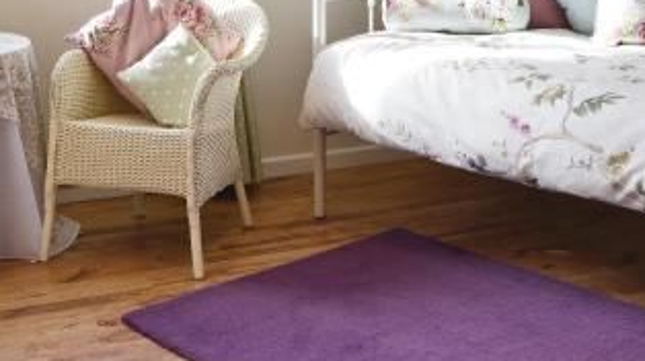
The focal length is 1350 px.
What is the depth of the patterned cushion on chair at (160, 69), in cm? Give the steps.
Opposite edges: (141, 108), (209, 52)
Physical size ≈ 22.9 cm
Size in the image = sqrt((209 - 141)^2 + (108 - 52)^2) = 88 px
Distance from the camera = focal length * physical size / size in the image = 1350 * 22.9 / 88 = 351.3 cm
